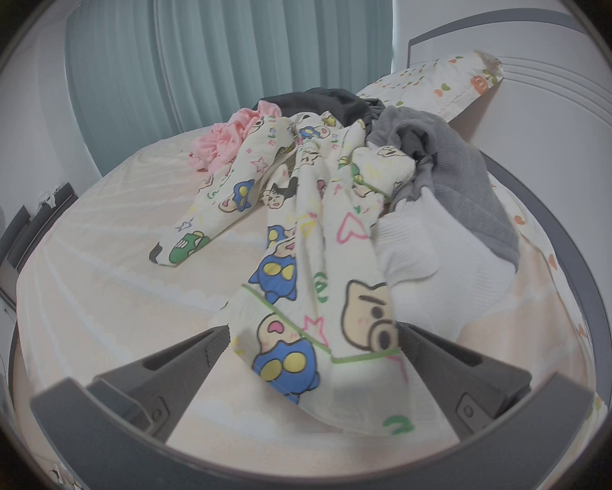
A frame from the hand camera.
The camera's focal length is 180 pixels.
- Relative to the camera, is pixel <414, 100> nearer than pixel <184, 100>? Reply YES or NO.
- YES
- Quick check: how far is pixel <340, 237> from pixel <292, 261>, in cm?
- The distance separating pixel <340, 237> and pixel <292, 261> is roughly 4.4cm.
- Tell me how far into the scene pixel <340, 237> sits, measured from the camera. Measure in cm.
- Pixel <340, 237> sits 11.5cm from the camera.
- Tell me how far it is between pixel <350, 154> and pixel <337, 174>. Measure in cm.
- The distance of pixel <350, 154> from pixel <337, 174> is about 4.5cm.
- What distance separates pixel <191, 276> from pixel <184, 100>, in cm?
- The Euclidean distance from pixel <191, 276> to pixel <184, 100> measures 165.9cm.
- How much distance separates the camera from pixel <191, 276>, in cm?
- The camera depth at pixel <191, 276> is 15.4cm.
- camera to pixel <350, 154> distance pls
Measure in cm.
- From where the picture was taken, pixel <350, 154> is about 19.5cm away.
